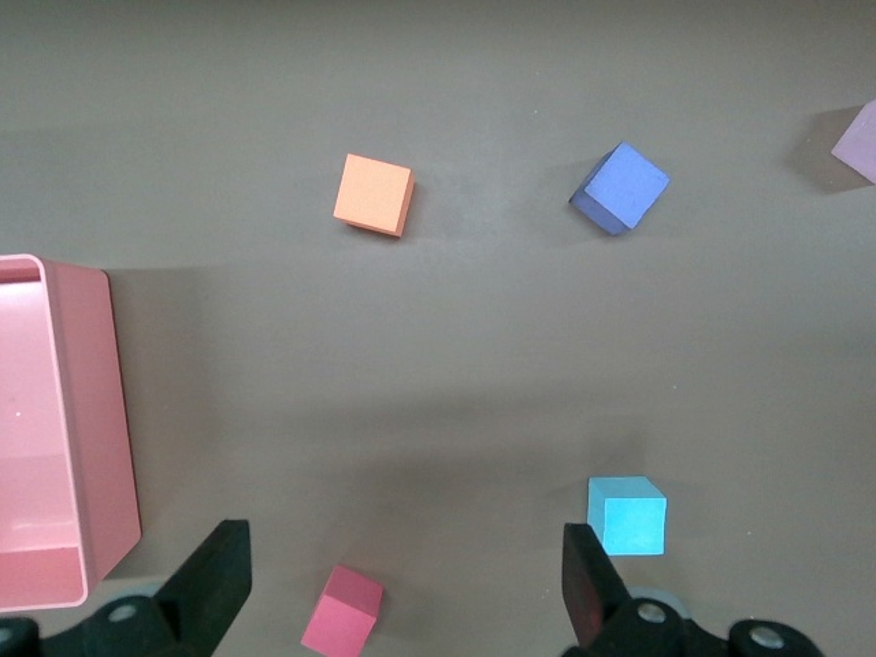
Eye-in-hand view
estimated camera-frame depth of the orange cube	48.7 centimetres.
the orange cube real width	6.5 centimetres.
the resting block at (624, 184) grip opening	6.1 centimetres.
